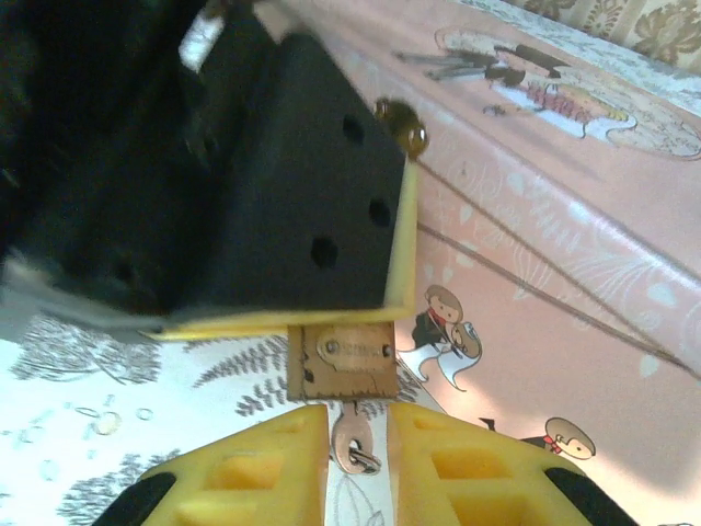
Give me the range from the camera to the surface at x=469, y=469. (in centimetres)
7.2

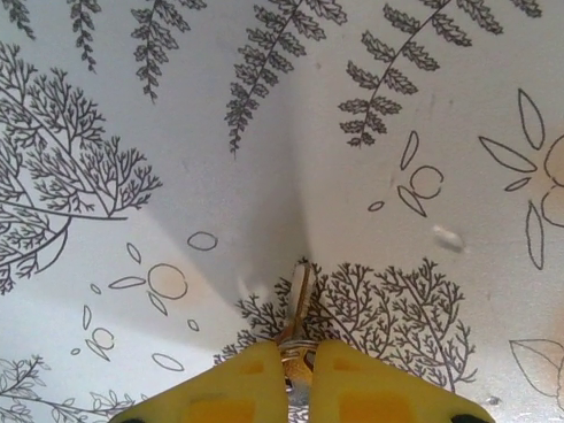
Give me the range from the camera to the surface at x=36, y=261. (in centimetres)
10.4

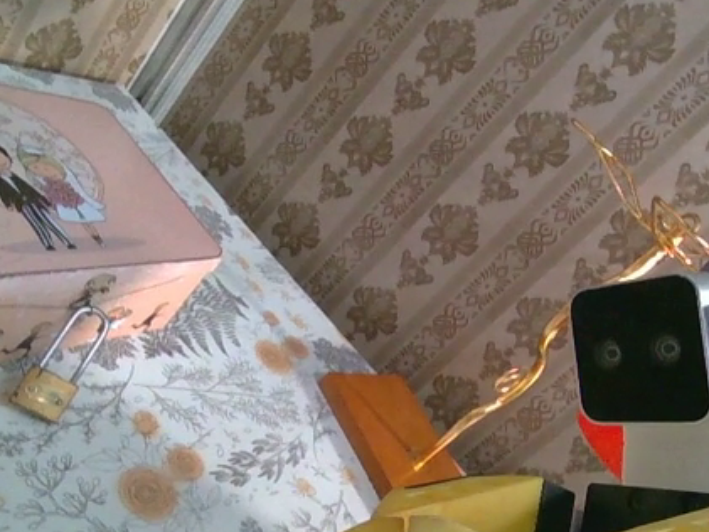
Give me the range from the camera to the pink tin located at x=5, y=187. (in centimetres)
41.0

